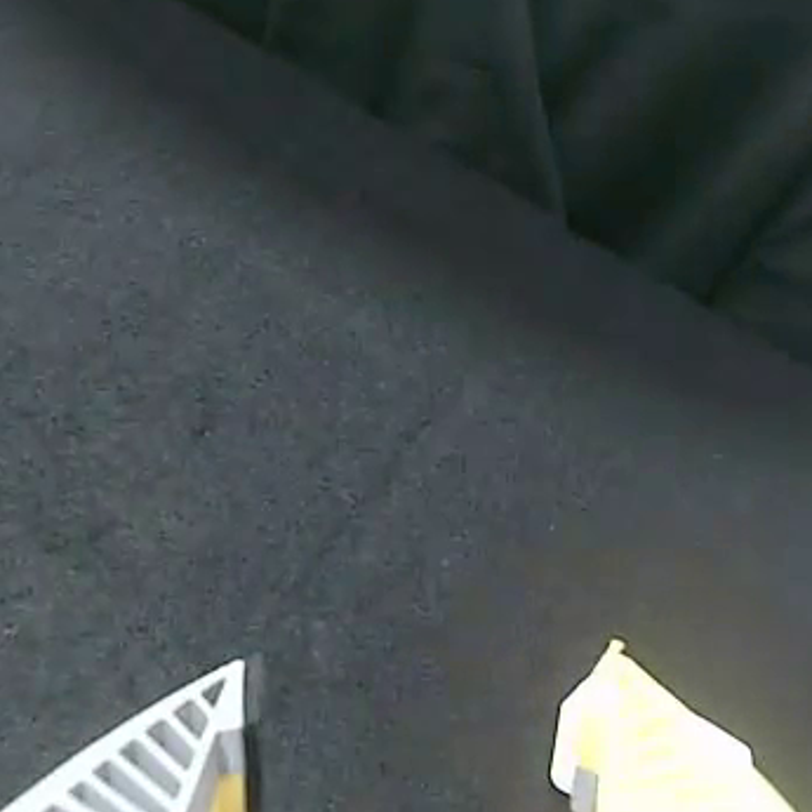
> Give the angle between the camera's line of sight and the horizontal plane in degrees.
41 degrees
